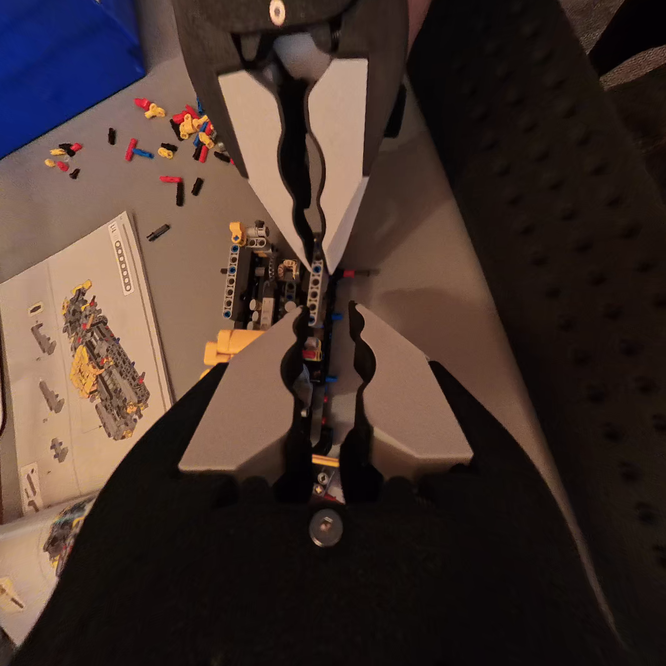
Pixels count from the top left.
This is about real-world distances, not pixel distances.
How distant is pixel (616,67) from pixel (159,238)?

53.4 centimeters

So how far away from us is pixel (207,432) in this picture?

7.1 centimeters

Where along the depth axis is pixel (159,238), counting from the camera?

27.4 centimeters

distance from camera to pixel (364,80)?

11.0 centimeters

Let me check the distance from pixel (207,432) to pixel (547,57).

29.4 centimeters

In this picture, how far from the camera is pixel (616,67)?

31.6 centimeters

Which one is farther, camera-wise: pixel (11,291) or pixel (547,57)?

Pixel (11,291)

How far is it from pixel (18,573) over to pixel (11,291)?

27.8 centimeters

